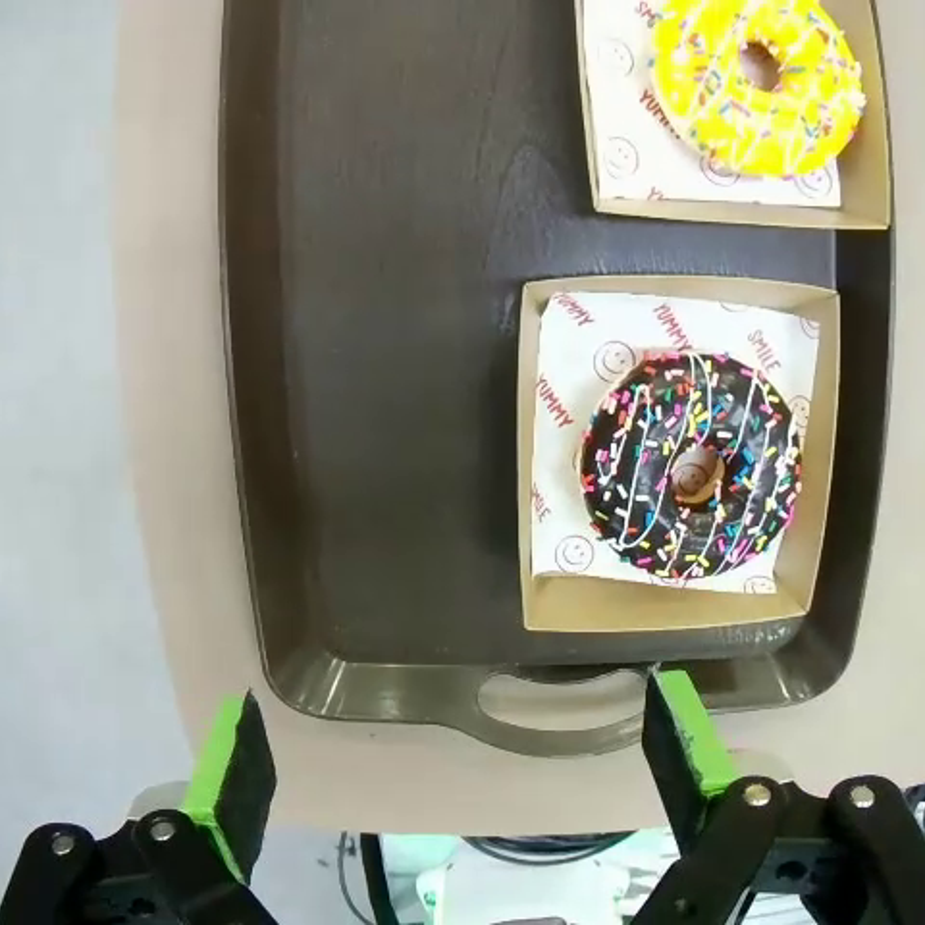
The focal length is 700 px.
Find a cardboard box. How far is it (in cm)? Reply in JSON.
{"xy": [559, 602], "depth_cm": 30.2}
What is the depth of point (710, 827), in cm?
8.8
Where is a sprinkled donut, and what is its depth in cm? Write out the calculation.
Location: (675, 403)
Edge pixels: (690, 353), (690, 577)
Size in the image = 577 - 353 = 224 px
Physical size: about 9.3 cm
Distance = focal length * physical size / size in the image = 700 * 9.3 / 224 = 29.1 cm
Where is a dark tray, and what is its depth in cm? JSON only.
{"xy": [405, 174], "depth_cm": 28.1}
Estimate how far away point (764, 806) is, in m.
0.089
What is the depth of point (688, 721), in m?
0.112
